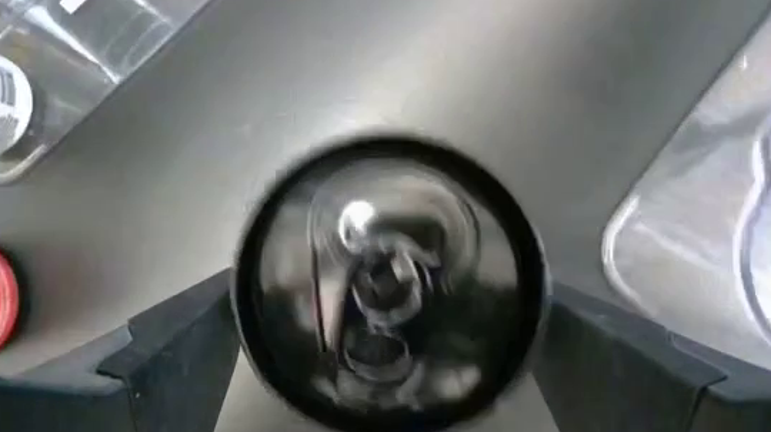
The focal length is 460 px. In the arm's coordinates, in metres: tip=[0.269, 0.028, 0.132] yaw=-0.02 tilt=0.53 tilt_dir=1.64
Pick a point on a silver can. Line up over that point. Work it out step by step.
Silver can: pixel (387, 295)
Going straight down, the gripper lands at: (379, 294)
Gap right in the image ≈ 0.000 m
Gap up in the image ≈ 0.000 m
Image right, in the arm's axes = (cos(yaw), sin(yaw)) = (cos(-0.02), sin(-0.02)) = (1.000, -0.020)
Image up, in the arm's axes = (-sin(yaw), cos(yaw)) = (0.020, 1.000)
Move = gap right * image right + gap up * image up = 0.000 * (1.000, -0.020) + 0.000 * (0.020, 1.000) = (0.000, 0.000) m
New position = tip + move = (0.269, 0.028) + (0.000, 0.000) = (0.269, 0.028) m
Distance to move = sqrt(0.000^2 + 0.000^2) = 0.000 m
Already lined up (within 0.02 m)? 0.000 < 0.02, so yes
